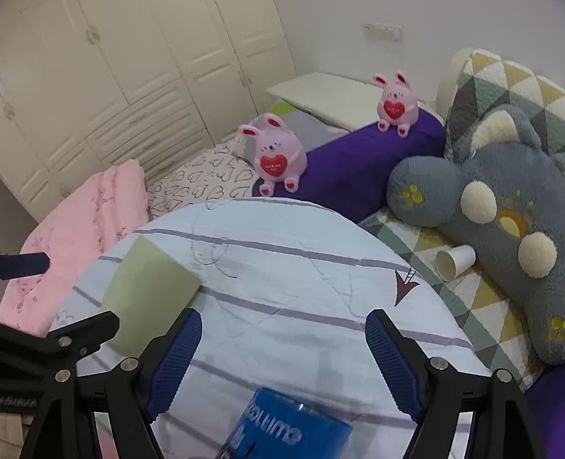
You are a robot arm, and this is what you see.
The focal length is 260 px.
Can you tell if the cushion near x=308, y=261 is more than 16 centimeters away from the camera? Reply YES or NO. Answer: YES
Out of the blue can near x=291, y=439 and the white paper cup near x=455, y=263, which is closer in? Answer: The blue can is in front.
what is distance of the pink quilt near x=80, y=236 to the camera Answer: I'd estimate 76.0 centimeters.
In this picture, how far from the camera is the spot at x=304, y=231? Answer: About 25.7 centimeters from the camera.
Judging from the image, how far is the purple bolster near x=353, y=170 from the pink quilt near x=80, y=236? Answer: About 97.2 centimeters, straight-line.
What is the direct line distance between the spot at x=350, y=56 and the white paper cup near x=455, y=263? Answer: It's about 118.5 centimeters.
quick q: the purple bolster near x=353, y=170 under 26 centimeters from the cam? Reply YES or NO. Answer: NO
